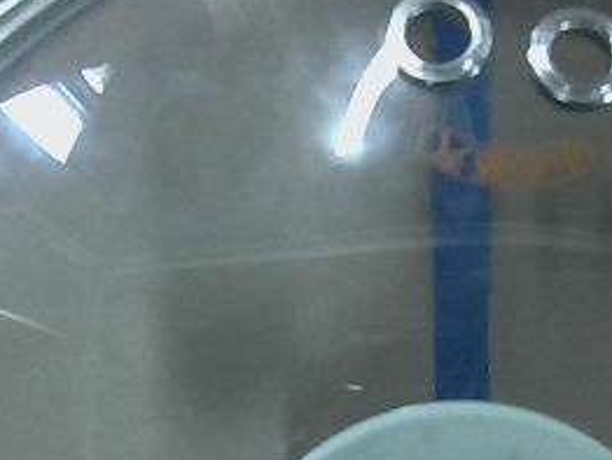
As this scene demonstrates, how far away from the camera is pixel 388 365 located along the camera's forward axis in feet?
0.65

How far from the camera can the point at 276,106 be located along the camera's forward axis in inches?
7.76

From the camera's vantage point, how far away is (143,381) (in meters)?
0.20

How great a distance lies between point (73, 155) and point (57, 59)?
0.02 m

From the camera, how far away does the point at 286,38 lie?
0.644 feet

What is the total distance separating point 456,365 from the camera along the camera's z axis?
19.8 centimetres

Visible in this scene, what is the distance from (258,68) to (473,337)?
62 millimetres

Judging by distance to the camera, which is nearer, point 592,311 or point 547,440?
point 547,440

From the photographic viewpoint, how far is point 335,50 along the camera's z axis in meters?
0.20

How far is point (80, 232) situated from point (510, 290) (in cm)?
7.8

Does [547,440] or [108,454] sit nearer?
[547,440]

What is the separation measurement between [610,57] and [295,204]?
0.06 metres

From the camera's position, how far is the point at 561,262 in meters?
0.20

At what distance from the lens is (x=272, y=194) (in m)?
0.20

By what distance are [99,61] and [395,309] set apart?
0.07 m

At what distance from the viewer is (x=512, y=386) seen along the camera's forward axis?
197 millimetres

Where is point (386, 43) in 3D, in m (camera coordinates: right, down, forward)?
(0.014, -0.033, 0.194)

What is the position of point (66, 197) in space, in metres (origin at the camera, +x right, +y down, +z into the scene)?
(-0.043, -0.006, 0.201)

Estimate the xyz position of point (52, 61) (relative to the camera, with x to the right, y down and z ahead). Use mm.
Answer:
(-44, -29, 199)

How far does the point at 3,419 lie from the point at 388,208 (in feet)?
0.27
